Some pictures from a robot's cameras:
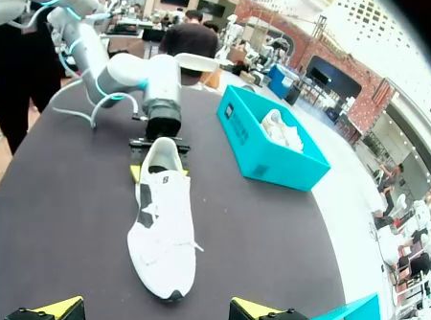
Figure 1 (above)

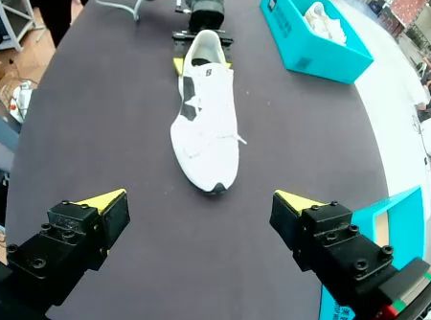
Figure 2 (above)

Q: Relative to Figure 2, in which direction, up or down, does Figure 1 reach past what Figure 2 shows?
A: up
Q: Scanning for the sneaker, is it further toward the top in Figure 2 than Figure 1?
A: yes
